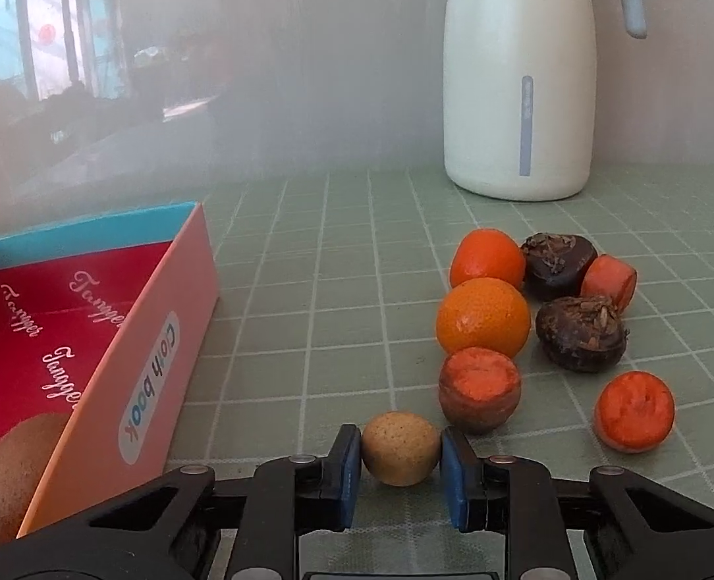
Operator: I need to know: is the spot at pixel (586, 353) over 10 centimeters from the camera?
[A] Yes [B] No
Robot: [A] Yes
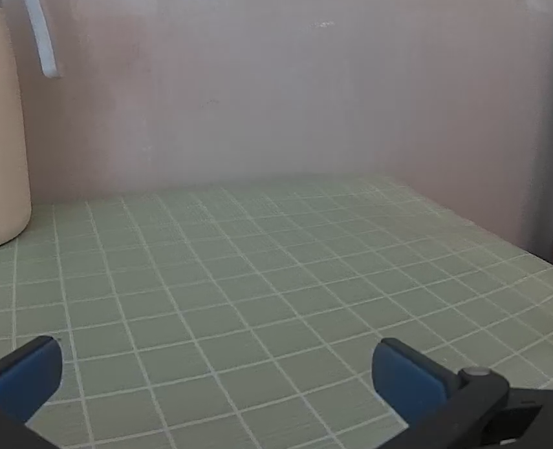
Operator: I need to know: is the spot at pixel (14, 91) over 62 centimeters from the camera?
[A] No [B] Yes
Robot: [A] No
